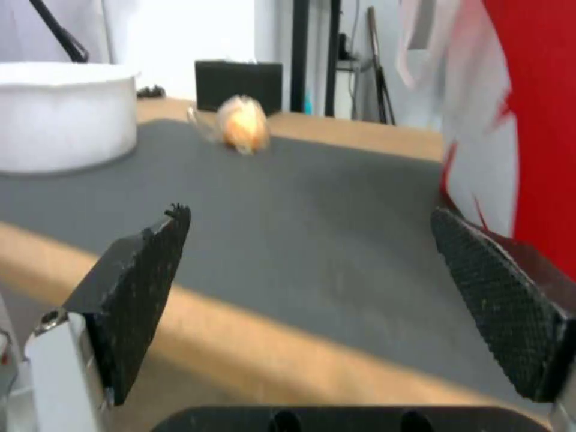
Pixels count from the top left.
I need the depth offset of the spot at (272, 219) relative to the spot at (77, 318), please. Answer in a sentence. The extra depth of the spot at (272, 219) over the spot at (77, 318) is 250 millimeters.
What's the as-the-crow-flies distance from the spot at (44, 50) to the spot at (77, 318)? Answer in a sentence. A straight line from the spot at (44, 50) to the spot at (77, 318) would be 1327 millimeters long.
how far is the spot at (425, 338) from the spot at (272, 219) in real life
Answer in a sentence. The straight-line distance between the spot at (272, 219) and the spot at (425, 338) is 176 millimeters.
How far is the spot at (425, 338) from me, looking through this camera? Answer in a sentence. In this image, the depth of the spot at (425, 338) is roughly 197 millimeters.
Report the depth difference of the spot at (44, 50) with respect to the spot at (212, 329). Answer in a sentence. The range offset of the spot at (44, 50) beyond the spot at (212, 329) is 815 millimeters.
For this image, determine the depth of the spot at (37, 285). Answer in a sentence. In this image, the depth of the spot at (37, 285) is roughly 264 millimeters.
Give the depth of the spot at (394, 248) relative to the camera. Answer in a sentence. The camera is separated from the spot at (394, 248) by 282 millimeters.
